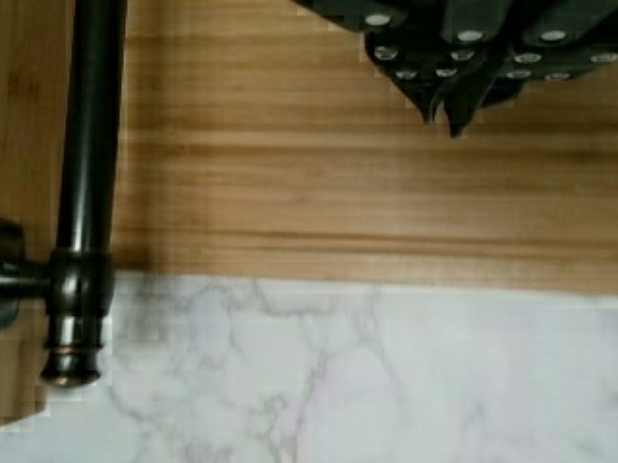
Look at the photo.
Need depth of pixel (443, 149) from the camera.

31.0 cm

What's the depth to pixel (138, 49)?

34.9 cm

Please report the distance between the lens and pixel (439, 352).

31.7 cm

Find the distance between pixel (439, 352) and pixel (510, 334).

3.8 cm

Roughly how far is pixel (443, 149) from pixel (138, 49) in the actual scene?

18.5 cm

